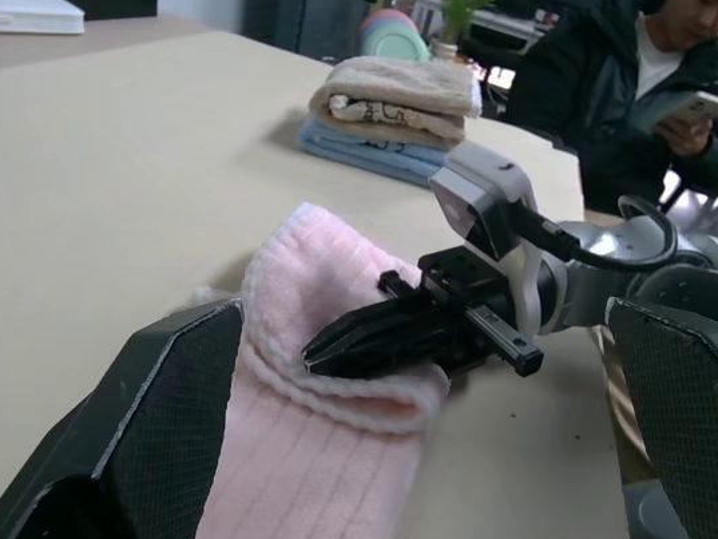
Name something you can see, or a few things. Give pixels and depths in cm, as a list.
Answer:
- phone [693, 107]: 97.3 cm
- person [645, 76]: 117.1 cm

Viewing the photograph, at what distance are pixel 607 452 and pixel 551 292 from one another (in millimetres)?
90

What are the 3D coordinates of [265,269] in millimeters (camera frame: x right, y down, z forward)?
(-48, 0, 276)

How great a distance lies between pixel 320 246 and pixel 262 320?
6.6cm

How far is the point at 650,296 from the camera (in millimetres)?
292

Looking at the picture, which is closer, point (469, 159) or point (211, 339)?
point (211, 339)

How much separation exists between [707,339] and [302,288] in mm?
225

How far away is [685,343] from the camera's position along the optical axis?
0.252 feet

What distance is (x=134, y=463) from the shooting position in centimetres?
6.2

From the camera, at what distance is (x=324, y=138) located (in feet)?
1.69

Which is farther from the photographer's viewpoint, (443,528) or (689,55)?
(689,55)

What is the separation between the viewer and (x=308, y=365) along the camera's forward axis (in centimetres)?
24.4

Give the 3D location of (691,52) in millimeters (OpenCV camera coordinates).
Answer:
(744, -486, 1146)

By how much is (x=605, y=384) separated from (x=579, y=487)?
91mm

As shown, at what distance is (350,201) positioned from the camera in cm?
45.7

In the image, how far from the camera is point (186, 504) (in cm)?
7.5

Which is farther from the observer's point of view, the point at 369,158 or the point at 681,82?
the point at 681,82

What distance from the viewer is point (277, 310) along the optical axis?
264 millimetres
